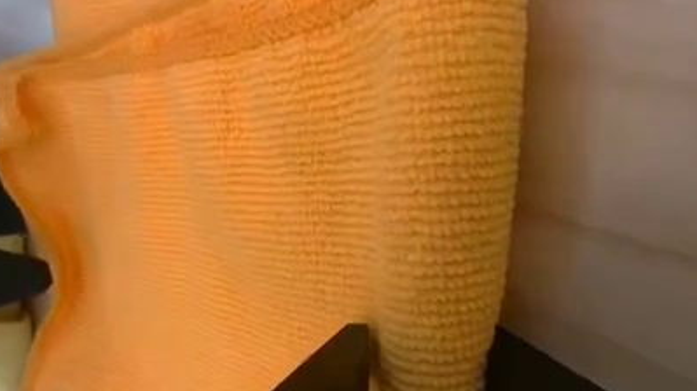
In which lateral direction, left or right, does the orange towel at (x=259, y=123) sit relative to the gripper?
Answer:
left
For the gripper to line up with the orange towel, what vertical move in the tool frame is needed? (Unit: meters) Positive means up.
Answer:
0.037
